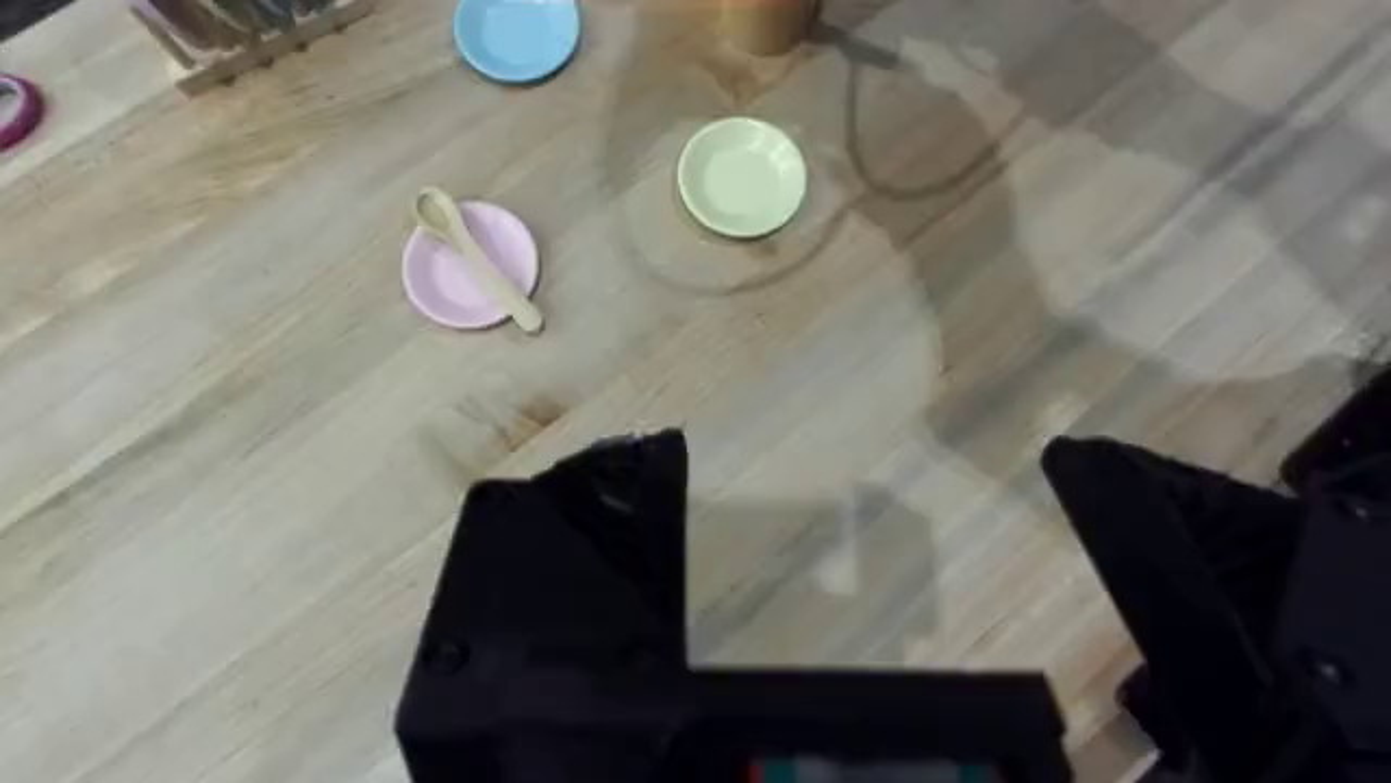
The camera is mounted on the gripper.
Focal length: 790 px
The real-world width of the yellow plate seen at (742, 166) is close to 8 centimetres.
The distance between the lens and the spoon is 47 centimetres.
